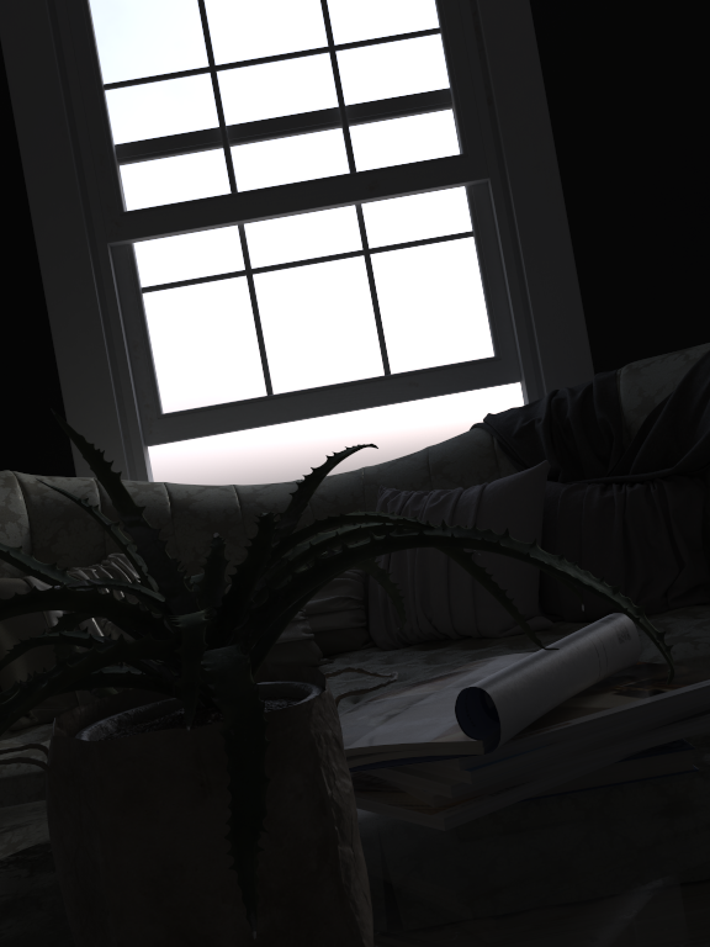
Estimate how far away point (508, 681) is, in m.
1.02
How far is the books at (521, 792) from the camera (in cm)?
108.5
